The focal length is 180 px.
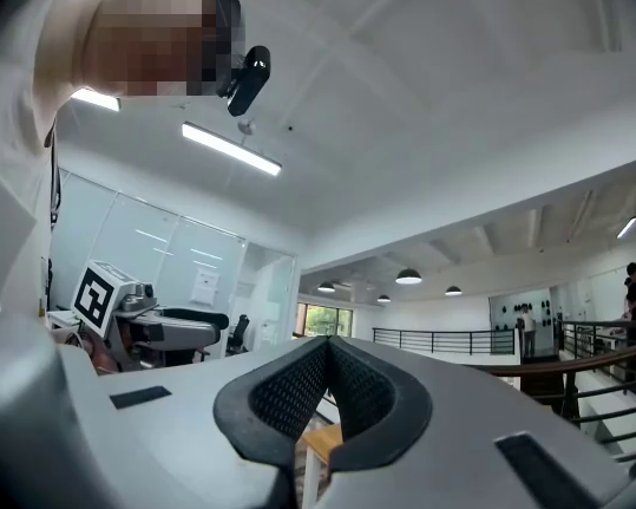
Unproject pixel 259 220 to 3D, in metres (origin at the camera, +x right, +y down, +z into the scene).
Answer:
(-1.145, -0.652, 3.375)

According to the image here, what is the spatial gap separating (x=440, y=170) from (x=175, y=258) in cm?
381.7

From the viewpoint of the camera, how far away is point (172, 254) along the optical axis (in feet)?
7.943

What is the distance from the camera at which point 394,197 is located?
6.994 ft

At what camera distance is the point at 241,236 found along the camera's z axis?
3095mm

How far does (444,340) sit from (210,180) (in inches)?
353.26

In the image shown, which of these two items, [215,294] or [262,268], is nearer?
[215,294]

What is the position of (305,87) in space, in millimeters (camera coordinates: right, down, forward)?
(-217, -2153, 1812)

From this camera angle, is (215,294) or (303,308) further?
(303,308)

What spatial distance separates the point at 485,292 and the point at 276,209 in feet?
24.513

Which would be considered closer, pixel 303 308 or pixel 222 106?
pixel 222 106

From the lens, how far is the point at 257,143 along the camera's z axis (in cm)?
273.6

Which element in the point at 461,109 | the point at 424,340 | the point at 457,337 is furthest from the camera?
the point at 424,340

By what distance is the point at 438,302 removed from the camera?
6512 mm

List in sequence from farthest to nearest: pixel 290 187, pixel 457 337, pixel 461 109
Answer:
pixel 457 337
pixel 290 187
pixel 461 109

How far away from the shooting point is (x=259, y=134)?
255.8 centimetres

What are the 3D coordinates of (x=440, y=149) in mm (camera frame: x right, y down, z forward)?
(1453, -1260, 1660)

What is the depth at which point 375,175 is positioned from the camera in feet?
8.392

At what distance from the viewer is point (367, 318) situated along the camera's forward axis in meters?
8.574

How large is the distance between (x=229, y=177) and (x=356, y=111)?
8.289 ft

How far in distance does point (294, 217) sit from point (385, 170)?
2104 millimetres

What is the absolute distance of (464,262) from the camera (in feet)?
19.206

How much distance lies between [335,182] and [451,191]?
2.342 meters
